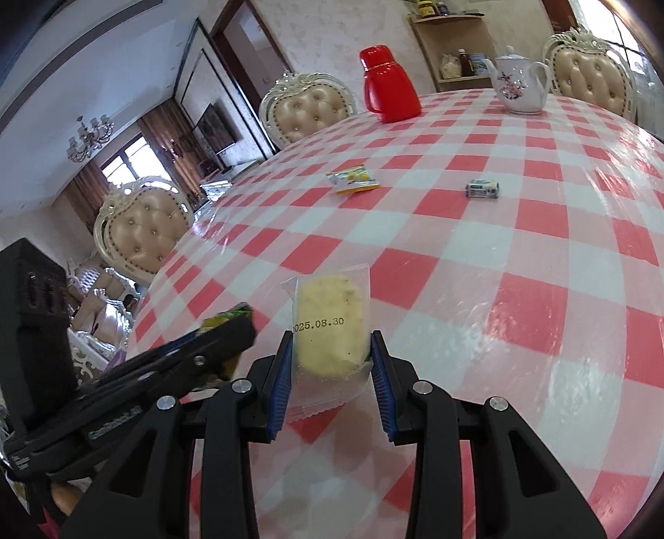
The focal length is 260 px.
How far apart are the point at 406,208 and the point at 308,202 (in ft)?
0.57

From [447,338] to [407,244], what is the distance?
4.15 inches

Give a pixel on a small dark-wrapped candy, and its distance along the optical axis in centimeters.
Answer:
(482, 189), 22.3 centimeters

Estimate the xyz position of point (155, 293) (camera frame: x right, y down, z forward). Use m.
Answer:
(-0.349, 0.034, 0.418)

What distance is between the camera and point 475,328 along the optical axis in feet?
0.47

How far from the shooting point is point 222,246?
0.42 meters

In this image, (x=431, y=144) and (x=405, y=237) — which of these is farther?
(x=431, y=144)

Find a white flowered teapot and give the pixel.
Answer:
[518,84]

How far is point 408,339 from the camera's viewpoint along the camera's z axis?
6.35 inches

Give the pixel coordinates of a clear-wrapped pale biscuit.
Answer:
(327, 327)

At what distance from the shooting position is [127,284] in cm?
265.3

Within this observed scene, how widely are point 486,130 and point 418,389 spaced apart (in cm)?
49.5

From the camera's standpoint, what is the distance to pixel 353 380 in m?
0.11

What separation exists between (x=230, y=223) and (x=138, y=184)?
0.96 m

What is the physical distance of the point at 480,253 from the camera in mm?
184

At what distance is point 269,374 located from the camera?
8.6 centimetres

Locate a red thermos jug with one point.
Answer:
(388, 84)

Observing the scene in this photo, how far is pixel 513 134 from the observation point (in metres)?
0.32

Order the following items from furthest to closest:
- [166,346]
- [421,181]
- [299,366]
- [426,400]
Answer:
[421,181] → [166,346] → [299,366] → [426,400]

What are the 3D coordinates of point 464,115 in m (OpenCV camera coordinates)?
(0.315, -0.383, 0.463)

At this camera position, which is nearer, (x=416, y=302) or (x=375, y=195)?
(x=416, y=302)
